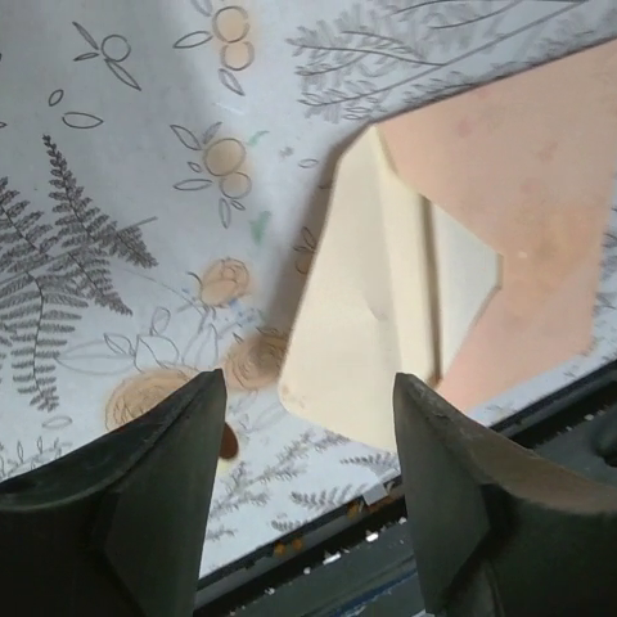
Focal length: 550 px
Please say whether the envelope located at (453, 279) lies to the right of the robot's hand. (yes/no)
Yes
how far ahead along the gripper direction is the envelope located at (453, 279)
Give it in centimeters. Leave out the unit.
8.1
